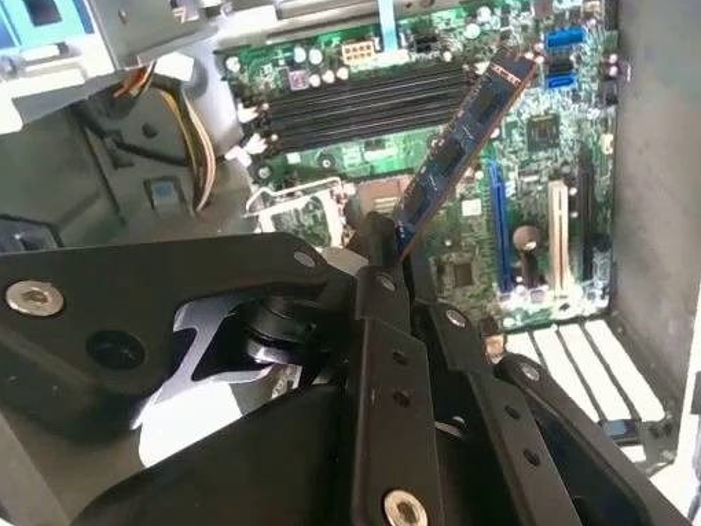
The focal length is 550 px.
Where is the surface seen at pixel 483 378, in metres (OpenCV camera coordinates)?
(0.024, 0.021, 0.097)

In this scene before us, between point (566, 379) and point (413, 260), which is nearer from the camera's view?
point (413, 260)

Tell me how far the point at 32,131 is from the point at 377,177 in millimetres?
208

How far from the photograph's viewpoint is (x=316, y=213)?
1.277 ft

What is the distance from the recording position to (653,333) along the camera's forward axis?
35.9 centimetres

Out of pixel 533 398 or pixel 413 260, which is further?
pixel 413 260

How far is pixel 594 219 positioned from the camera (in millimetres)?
386

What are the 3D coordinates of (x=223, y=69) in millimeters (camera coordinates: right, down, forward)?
(-80, -123, 347)

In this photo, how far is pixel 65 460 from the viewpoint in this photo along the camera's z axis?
6.5 cm

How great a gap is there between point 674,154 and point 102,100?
354 millimetres

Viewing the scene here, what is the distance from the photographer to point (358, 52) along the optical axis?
1.074 feet

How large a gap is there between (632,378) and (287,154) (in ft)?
0.929

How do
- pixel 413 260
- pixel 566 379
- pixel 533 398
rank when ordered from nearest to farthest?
pixel 533 398 → pixel 413 260 → pixel 566 379

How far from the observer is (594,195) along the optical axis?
0.377 meters

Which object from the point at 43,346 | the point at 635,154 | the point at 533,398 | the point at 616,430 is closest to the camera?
the point at 43,346

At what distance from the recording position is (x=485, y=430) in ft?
0.274

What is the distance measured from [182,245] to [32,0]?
0.499ft

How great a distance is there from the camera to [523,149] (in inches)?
14.37

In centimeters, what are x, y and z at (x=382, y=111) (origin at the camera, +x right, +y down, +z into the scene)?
(2.1, -9.8, 35.0)

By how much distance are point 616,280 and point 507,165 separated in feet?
0.431

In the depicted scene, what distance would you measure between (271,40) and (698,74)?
240mm

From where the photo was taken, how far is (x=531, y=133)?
359 millimetres

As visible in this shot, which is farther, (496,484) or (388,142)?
(388,142)
